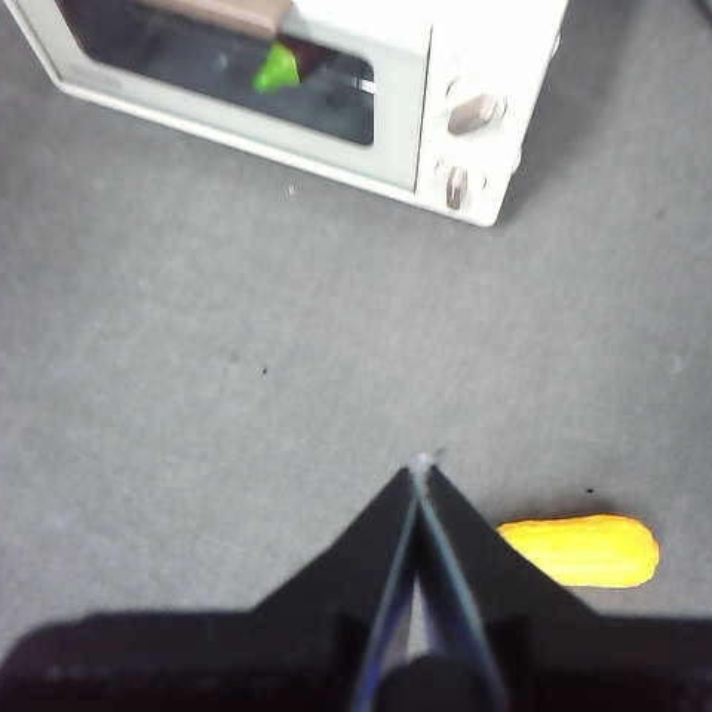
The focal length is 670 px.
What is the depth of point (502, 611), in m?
0.079
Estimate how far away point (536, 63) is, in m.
0.359
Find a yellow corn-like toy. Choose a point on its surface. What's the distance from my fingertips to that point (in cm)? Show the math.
Where the fingertips would meet: at (420, 483), depth: about 13.4 cm
Yellow corn-like toy: at (598, 549), depth: about 42.2 cm
Ahead = object depth - fingertip depth = 42.2 - 13.4 = 28.8 cm
Right of the fingertips: about 11.2 cm
Down from the fingertips: about 9.7 cm
Total distance = sqrt(ahead^2 + right^2 + down^2) = sqrt(28.8^2 + 11.2^2 + 9.7^2) = 32.4 cm
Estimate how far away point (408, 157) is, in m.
0.471
